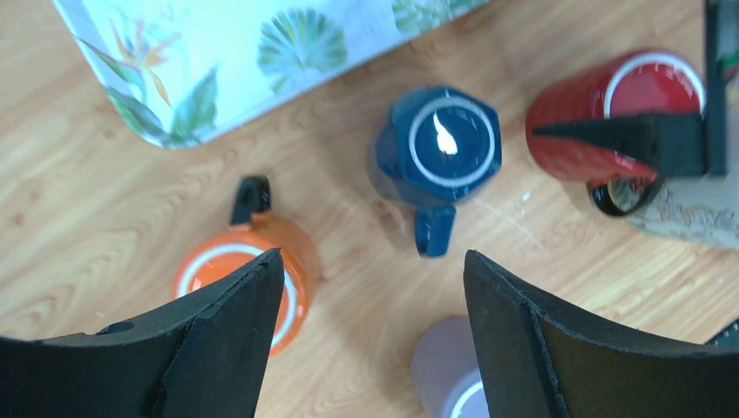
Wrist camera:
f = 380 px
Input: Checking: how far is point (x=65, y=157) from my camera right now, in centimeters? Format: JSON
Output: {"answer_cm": 29.1}
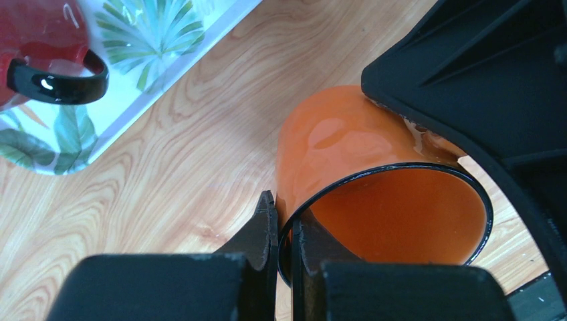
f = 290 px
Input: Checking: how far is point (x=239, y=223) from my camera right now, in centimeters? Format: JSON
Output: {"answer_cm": 26.3}
